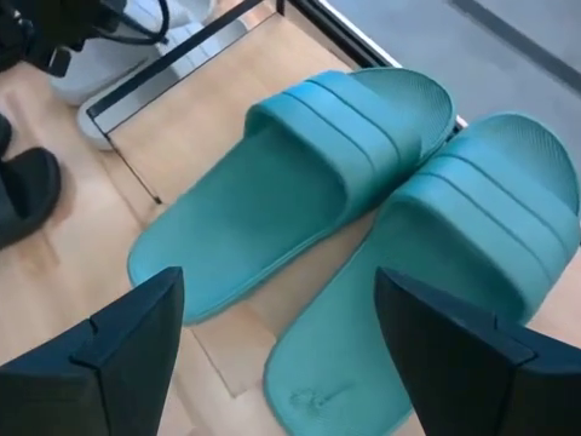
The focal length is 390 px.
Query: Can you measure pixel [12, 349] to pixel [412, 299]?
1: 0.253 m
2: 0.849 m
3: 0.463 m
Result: 3
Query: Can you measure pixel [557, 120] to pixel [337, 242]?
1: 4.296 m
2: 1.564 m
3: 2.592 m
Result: 2
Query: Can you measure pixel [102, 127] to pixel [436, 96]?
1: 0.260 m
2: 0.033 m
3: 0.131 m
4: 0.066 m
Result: 1
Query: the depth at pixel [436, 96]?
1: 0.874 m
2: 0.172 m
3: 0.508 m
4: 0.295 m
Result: 4
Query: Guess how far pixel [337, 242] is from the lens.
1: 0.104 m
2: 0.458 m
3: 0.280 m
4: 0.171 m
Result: 3
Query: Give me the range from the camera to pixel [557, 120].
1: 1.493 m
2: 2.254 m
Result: 1
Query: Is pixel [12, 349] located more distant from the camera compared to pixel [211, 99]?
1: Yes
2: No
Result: 1
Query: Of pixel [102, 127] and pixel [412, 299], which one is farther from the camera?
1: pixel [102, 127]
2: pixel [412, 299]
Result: 1
